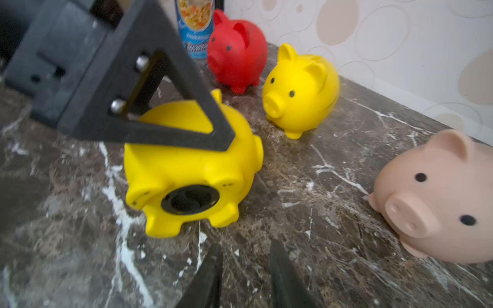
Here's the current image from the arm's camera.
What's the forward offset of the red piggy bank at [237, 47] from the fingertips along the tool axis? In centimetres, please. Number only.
25.6

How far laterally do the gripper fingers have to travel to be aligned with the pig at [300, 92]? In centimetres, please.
right by 6.7

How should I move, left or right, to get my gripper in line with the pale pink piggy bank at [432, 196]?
right

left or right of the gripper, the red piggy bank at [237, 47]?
left

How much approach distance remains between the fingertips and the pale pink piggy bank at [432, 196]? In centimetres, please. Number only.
5.1

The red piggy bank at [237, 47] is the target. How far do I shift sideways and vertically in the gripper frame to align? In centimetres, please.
left by 1.6, then up by 10.6

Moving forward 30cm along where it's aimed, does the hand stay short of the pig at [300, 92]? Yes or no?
No.

